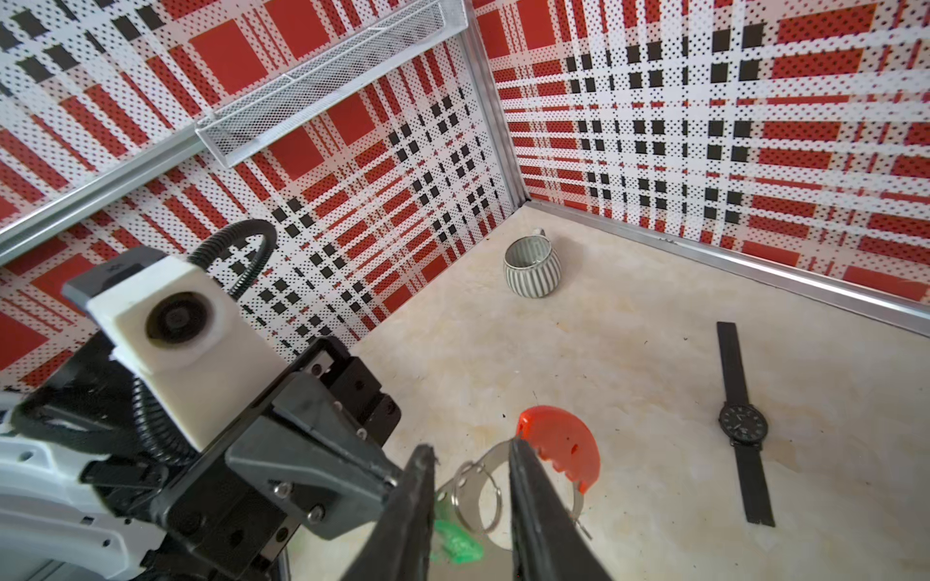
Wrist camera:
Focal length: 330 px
- what is distance between the watch located at x=741, y=420 and the grey ribbed cup located at x=534, y=285
Give it in inches.
- 12.1 inches
